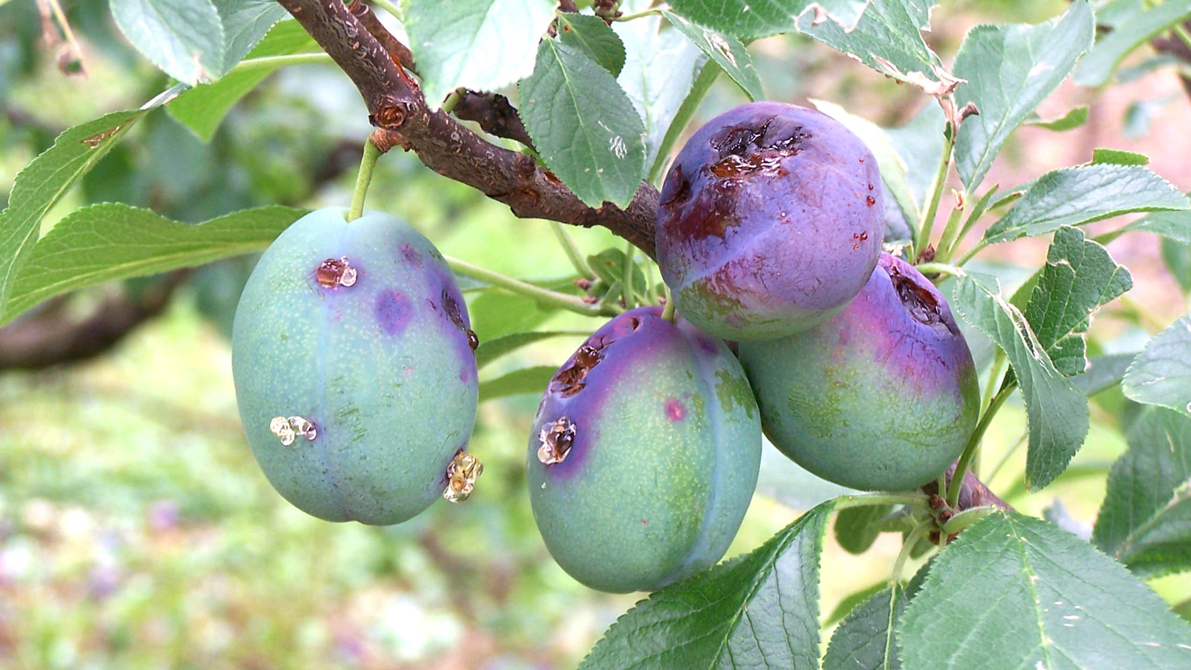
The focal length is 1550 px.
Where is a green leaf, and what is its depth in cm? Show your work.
Position in the image: (1033, 379)
Endpoints: (973, 274), (1068, 460)
Apparent size = √((1068 − 973)² + (460 − 274)²) = 209 px
Physical size ≈ 3.0 cm
Distance = focal length × physical size / apparent size = 1550 × 3.0 / 209 = 22.2 cm
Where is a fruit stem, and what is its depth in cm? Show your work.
Position in the image: (528, 289)
Endpoints: (443, 257), (615, 315)
Apparent size = √((615 − 443)² + (315 − 257)²) = 182 px
Physical size ≈ 3.1 cm
Distance = focal length × physical size / apparent size = 1550 × 3.1 / 182 = 26.4 cm
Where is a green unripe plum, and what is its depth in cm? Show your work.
Position in the image: (356, 369)
Endpoints: (328, 209), (383, 524)
Apparent size = √((383 − 328)² + (524 − 209)²) = 320 px
Physical size ≈ 4.4 cm
Distance = focal length × physical size / apparent size = 1550 × 4.4 / 320 = 21.3 cm
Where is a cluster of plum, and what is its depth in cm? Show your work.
Position in the image: (632, 377)
Endpoints: (244, 407), (953, 323)
Apparent size = √((953 − 244)² + (407 − 323)²) = 714 px
Physical size ≈ 10.2 cm
Distance = focal length × physical size / apparent size = 1550 × 10.2 / 714 = 22.1 cm
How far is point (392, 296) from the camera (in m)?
0.22
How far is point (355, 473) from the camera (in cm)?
21.4
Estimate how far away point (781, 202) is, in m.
0.21
